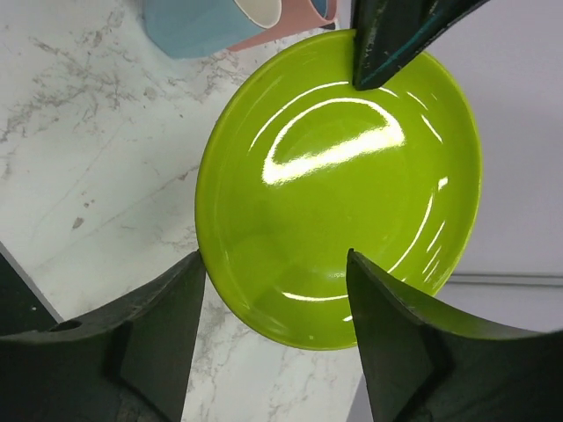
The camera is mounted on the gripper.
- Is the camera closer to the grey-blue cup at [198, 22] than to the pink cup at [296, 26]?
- Yes.
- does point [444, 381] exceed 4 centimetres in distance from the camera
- Yes.
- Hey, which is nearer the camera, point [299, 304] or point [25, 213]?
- Point [299, 304].
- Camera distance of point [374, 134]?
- 17.4 centimetres.
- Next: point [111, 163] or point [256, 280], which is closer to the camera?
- Point [256, 280].
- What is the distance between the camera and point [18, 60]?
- 23.6 centimetres.
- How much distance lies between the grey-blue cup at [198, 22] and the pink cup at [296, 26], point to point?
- 11.8 centimetres.
